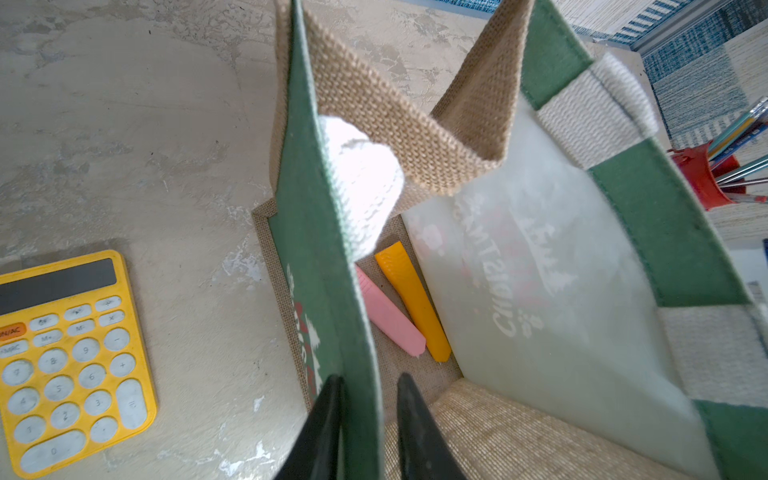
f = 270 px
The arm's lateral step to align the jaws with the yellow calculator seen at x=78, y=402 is 22cm to the left.
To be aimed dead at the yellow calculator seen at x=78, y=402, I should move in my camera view down.
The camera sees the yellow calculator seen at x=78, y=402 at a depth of 20cm.
